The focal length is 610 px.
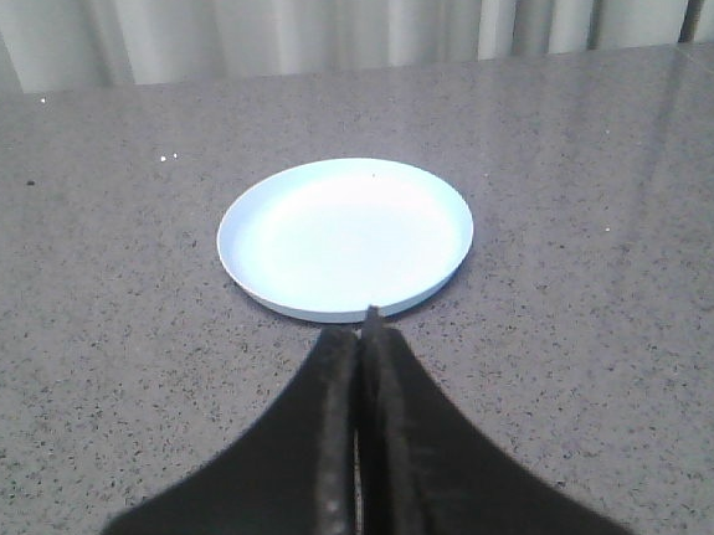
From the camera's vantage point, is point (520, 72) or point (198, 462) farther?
point (520, 72)

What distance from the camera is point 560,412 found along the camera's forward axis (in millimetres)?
334

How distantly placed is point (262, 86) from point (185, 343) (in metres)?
0.402

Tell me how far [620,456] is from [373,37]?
55.3 cm

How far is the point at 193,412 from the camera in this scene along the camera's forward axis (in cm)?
34.9

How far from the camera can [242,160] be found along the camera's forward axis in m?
0.565

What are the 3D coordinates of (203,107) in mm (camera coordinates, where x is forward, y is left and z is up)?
(663, 169, 176)

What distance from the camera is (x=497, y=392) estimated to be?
34.5cm

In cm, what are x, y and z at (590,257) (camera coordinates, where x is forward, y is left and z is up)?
(42.7, -16.4, 0.7)

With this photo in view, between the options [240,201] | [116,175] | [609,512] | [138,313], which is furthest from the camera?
[116,175]

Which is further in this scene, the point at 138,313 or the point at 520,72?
the point at 520,72

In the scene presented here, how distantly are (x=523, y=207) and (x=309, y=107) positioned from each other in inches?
10.93

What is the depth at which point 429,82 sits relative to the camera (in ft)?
2.219

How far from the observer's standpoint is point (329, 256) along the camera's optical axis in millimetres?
447

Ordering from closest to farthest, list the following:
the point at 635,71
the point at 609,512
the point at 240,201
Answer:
the point at 609,512
the point at 240,201
the point at 635,71

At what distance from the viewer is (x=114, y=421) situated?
348 millimetres

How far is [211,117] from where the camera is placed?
0.642 metres

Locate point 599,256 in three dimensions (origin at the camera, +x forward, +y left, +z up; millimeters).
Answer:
(428, -170, 8)

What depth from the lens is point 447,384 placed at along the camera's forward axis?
352mm

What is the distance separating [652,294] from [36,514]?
0.372 meters

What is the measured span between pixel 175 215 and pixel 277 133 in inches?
6.02

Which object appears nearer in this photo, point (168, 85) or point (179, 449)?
point (179, 449)

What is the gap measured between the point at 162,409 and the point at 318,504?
0.312 metres
